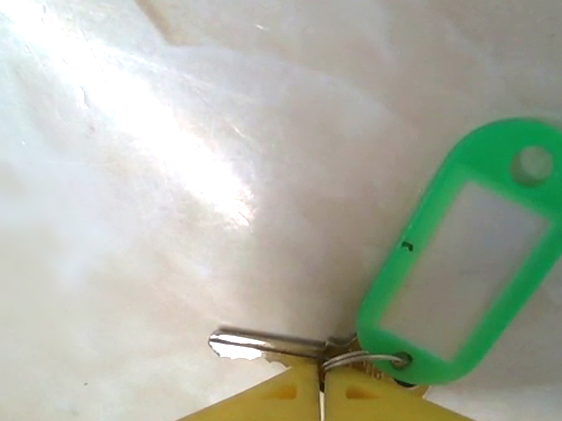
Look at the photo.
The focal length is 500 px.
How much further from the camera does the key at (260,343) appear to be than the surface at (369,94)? around 1.0 in
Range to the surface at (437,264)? around 3.2 in
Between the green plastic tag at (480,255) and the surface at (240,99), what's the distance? around 1.8 in
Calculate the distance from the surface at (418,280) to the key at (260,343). around 1.3 in
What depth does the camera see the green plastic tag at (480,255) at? around 3.1 in
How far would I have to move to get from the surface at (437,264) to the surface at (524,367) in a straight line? around 1.1 in
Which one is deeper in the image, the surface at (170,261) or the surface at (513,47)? the surface at (170,261)
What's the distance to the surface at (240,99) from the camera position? around 2.9 in
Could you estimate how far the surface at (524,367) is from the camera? around 3.4 in
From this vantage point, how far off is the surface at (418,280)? around 3.3 in
